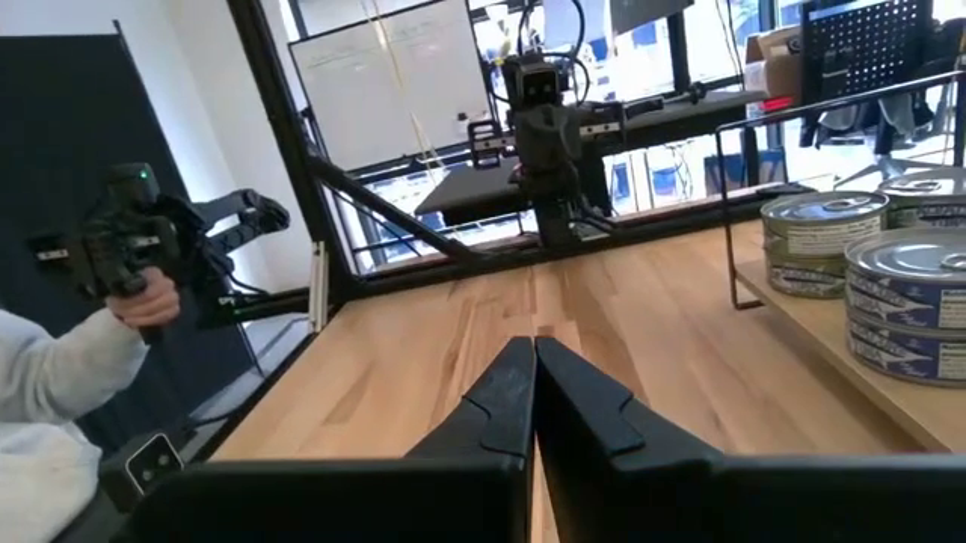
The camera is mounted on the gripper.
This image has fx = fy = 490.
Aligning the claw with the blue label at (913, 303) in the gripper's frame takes 0.21 m right and 0.05 m down.
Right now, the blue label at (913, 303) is 0.26 m from the gripper tips.
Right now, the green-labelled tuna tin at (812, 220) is 0.35 m from the gripper tips.
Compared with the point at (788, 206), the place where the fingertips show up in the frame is lower.
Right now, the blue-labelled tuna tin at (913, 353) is 0.27 m from the gripper tips.
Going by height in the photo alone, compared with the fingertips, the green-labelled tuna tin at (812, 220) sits higher.
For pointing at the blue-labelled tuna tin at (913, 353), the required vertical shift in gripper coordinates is down.
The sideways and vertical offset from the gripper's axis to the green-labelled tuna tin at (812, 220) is 0.23 m right and 0.04 m down.
